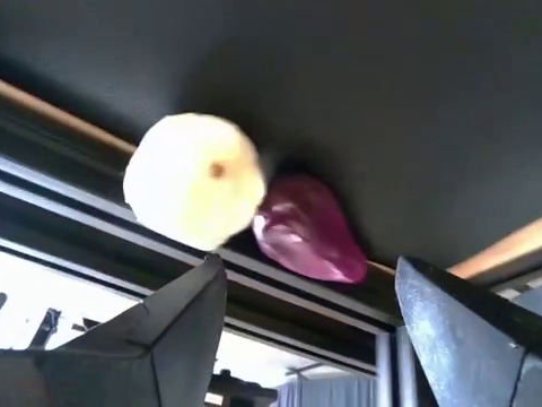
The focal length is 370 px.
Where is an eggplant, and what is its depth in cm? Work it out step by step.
Pixel: (309, 231)
Edges: (298, 274), (332, 195)
Span in the image = sqrt((332 - 298)^2 + (274 - 195)^2) = 86 px
True span: about 3.2 cm
Distance from the camera = focal length * true span / span in the image = 370 * 3.2 / 86 = 13.8 cm
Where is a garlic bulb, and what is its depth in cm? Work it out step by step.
Pixel: (193, 179)
Edges: (138, 149), (256, 208)
Span in the image = sqrt((256 - 138)^2 + (208 - 149)^2) = 132 px
True span: about 3.9 cm
Distance from the camera = focal length * true span / span in the image = 370 * 3.9 / 132 = 10.9 cm
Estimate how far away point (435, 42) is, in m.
0.09
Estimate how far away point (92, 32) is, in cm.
9.6
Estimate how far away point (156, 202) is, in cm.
10.5
